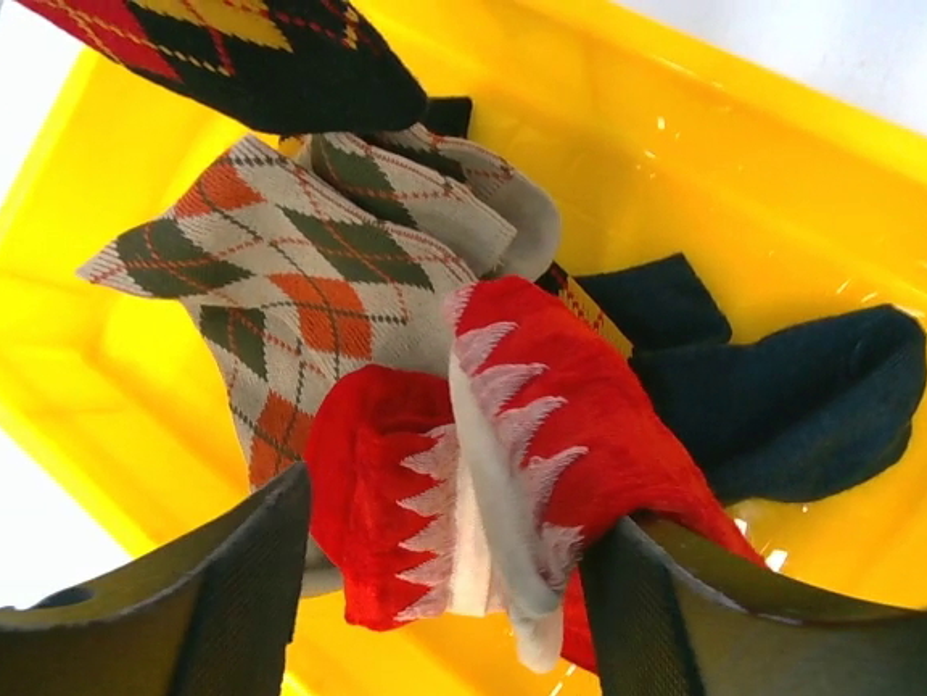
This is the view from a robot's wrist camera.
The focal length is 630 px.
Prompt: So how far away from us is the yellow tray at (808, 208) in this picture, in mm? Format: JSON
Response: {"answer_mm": 207}

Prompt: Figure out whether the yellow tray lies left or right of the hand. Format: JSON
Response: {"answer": "right"}

